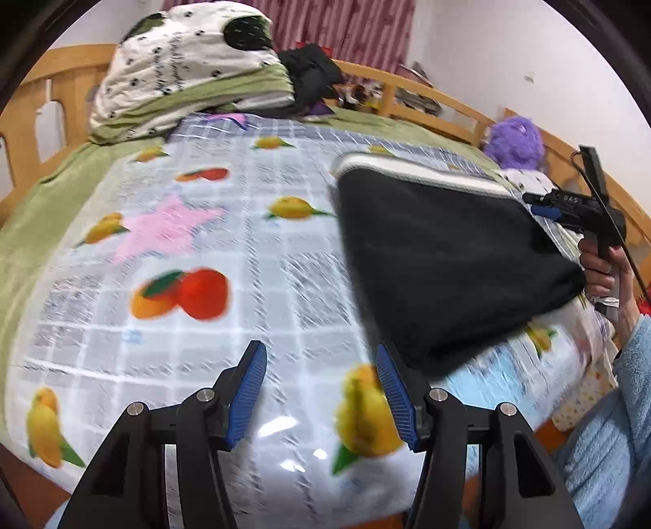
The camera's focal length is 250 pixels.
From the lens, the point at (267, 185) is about 0.323 metres away.
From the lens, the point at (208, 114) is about 0.495 metres away.
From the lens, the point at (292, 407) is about 0.135 metres away.
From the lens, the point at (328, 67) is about 0.622 metres away.
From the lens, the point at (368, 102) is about 1.548 metres away.
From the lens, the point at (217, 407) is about 0.071 metres away.
